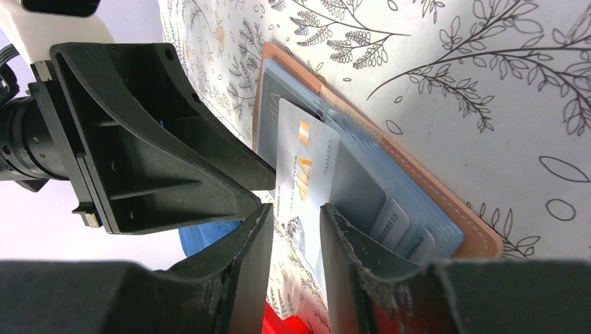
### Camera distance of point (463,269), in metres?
About 0.032 m.

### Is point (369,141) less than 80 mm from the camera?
No

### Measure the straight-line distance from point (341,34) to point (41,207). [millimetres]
Close to 610 mm.

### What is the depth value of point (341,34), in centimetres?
Around 13.5 cm.

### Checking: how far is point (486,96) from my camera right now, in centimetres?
9.0 cm or so.

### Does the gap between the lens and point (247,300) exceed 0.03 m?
Yes

